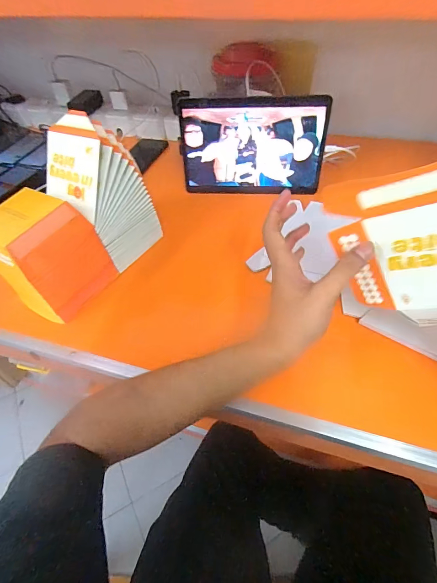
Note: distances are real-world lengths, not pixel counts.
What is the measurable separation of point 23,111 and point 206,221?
654 mm

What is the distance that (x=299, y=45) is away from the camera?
66.1 cm

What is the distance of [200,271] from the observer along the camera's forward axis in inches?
21.10

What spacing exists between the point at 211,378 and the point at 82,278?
24.7 cm

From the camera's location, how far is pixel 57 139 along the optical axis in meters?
0.438

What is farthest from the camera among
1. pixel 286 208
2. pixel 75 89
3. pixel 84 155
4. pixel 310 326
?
pixel 75 89

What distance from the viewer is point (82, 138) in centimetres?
41.2

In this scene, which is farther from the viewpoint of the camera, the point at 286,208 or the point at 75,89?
the point at 75,89

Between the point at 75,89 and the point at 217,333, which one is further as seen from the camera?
the point at 75,89

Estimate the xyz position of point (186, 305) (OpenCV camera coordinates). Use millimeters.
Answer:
(-50, 23, 512)

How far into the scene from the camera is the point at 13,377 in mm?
1105

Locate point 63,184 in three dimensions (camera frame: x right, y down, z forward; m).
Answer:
(-0.213, -0.146, 0.445)

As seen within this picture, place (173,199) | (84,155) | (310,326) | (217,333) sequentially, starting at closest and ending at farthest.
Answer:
(310,326)
(84,155)
(217,333)
(173,199)

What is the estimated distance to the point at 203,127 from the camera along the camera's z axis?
56.5 cm

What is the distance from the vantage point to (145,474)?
114.1cm

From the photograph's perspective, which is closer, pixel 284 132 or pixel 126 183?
pixel 126 183

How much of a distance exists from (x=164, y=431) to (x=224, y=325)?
0.665ft

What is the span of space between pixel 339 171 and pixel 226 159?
26.2cm

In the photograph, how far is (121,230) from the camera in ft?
1.564

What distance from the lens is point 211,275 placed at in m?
0.536

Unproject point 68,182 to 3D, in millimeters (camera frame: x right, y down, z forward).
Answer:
(-204, -148, 442)

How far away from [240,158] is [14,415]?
143.1 centimetres

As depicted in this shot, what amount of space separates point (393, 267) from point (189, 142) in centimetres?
43.3
